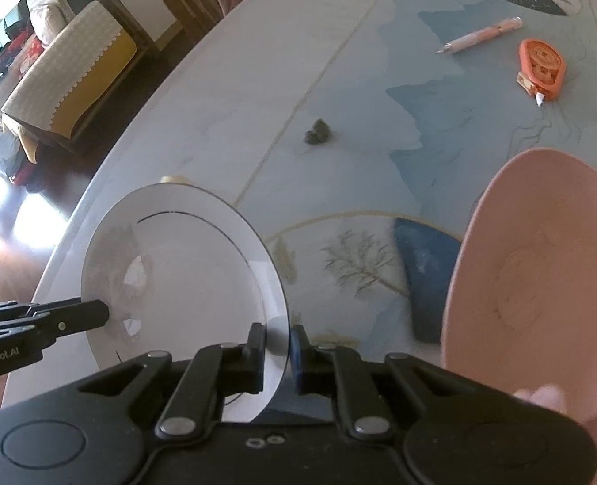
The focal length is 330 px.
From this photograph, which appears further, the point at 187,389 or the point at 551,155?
the point at 551,155

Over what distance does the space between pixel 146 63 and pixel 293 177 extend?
186.7 centimetres

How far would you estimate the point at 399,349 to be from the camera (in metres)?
0.192

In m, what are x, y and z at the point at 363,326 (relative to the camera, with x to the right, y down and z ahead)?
(0.042, 0.053, 0.202)

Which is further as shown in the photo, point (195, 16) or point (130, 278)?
point (195, 16)

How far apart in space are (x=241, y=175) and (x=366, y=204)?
103 mm

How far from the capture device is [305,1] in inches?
13.10

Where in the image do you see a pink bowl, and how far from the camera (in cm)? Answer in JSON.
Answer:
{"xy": [527, 285], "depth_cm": 17.9}

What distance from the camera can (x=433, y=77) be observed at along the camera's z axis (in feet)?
0.824

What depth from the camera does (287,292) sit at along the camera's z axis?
0.726 ft

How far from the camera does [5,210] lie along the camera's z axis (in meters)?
1.654

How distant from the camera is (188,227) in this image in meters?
0.162

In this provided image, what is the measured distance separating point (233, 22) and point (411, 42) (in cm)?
22.6

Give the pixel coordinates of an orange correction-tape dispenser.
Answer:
[542,64]

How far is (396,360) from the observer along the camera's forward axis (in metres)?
0.086

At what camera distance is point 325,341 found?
0.205 metres

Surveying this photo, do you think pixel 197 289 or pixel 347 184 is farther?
pixel 347 184

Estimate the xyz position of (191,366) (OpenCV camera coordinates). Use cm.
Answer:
(-2.8, 3.2, 7.9)

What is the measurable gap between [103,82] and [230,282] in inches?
70.33

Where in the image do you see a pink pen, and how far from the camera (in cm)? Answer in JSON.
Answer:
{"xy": [483, 36], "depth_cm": 25.2}
